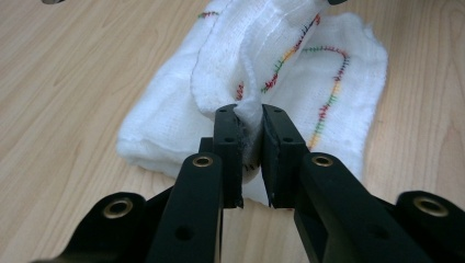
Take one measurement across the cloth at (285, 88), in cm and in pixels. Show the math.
Physical size ≈ 14.9 cm
Endpoints: (148, 87), (381, 89)
Size in the image = sqrt((381 - 148)^2 + (89 - 87)^2) = 233 px
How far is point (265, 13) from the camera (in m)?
0.108
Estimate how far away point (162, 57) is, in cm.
20.5
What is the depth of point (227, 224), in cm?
13.4
